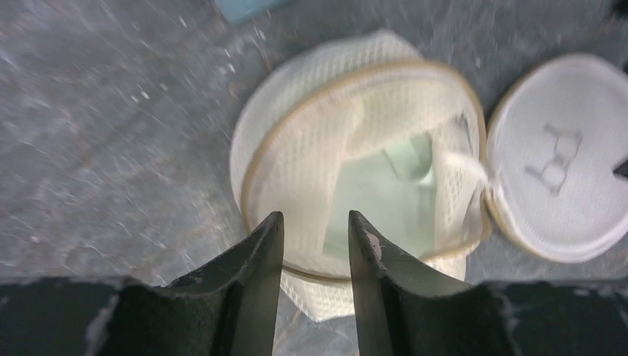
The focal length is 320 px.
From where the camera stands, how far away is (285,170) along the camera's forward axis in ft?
0.562

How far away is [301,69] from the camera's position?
190 millimetres

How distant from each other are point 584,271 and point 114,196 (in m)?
0.383

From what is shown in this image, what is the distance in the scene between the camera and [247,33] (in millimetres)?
222

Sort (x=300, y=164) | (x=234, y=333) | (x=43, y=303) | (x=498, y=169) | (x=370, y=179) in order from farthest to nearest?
(x=498, y=169), (x=370, y=179), (x=300, y=164), (x=234, y=333), (x=43, y=303)

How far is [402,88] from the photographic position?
0.578 feet

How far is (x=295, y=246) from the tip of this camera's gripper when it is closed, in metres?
0.036

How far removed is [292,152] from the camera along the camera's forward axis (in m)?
0.170

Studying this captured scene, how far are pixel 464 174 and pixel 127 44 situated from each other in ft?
0.763

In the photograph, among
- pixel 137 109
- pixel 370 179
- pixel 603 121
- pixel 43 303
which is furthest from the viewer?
pixel 603 121

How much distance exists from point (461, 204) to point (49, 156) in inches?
10.49

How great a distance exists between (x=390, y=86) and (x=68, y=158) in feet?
0.701

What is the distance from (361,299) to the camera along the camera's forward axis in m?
0.096

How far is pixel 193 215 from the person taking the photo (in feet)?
0.744

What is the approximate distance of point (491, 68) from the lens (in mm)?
249

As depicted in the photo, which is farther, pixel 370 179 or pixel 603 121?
pixel 603 121

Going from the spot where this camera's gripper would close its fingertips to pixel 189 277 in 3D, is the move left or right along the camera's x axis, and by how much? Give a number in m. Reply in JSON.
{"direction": "left", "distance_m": 0.029}

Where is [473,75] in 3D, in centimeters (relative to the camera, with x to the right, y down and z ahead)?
(12.0, -8.0, 24.7)

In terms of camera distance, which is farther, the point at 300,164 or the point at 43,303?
the point at 300,164

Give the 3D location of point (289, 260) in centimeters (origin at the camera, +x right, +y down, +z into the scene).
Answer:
(-1.6, 4.5, 17.6)

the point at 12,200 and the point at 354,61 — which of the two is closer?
the point at 354,61

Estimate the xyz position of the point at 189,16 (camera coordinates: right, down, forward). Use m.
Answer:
(-0.088, -0.110, 0.216)

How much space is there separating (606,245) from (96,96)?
0.412 m

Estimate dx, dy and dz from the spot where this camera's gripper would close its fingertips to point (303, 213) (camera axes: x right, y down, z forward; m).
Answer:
(-0.007, 0.000, 0.026)

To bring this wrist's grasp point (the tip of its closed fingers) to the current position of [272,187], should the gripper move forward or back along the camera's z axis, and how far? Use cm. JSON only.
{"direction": "forward", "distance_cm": 2.4}

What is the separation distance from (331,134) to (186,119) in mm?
112

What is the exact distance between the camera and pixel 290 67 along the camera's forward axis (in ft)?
0.657
